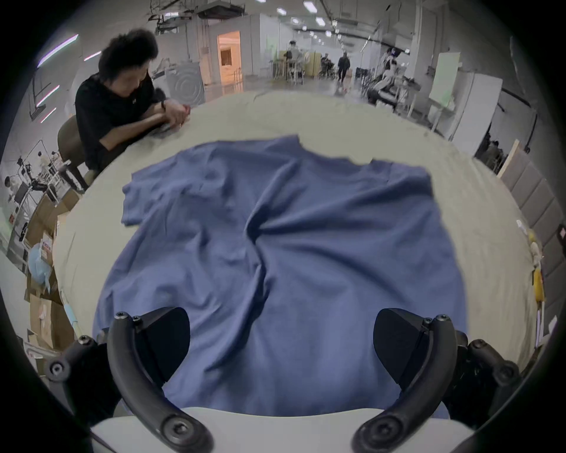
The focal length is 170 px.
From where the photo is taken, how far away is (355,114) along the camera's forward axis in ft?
1.557

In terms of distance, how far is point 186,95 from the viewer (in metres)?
1.441

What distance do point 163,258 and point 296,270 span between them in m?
0.151

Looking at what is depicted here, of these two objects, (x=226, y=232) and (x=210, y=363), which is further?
(x=226, y=232)

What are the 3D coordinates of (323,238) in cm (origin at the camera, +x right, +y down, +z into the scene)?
(4.0, 1.1, 16.6)

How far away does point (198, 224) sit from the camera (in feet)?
0.577

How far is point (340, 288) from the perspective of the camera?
0.142 metres

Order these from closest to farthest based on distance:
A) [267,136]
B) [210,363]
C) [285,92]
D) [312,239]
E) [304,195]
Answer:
1. [210,363]
2. [312,239]
3. [304,195]
4. [267,136]
5. [285,92]

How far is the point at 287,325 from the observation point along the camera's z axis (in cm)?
12.4

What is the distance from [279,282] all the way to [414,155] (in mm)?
451

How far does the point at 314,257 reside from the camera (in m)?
0.161

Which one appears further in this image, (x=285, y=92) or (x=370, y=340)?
(x=285, y=92)

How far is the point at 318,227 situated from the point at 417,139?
1.878 ft

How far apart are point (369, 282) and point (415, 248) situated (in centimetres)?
8.4

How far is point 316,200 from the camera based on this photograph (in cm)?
19.0

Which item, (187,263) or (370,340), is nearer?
(370,340)

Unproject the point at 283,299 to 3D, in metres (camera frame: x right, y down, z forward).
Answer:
(0.000, 0.063, 0.136)

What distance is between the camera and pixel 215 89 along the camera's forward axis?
376.0 cm

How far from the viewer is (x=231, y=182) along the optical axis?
0.676 ft

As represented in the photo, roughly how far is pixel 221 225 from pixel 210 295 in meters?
0.078

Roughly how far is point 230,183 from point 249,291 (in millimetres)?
138

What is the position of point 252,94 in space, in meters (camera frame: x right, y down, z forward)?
(-0.149, -0.651, 0.648)

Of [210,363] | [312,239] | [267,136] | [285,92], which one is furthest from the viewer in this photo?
[285,92]
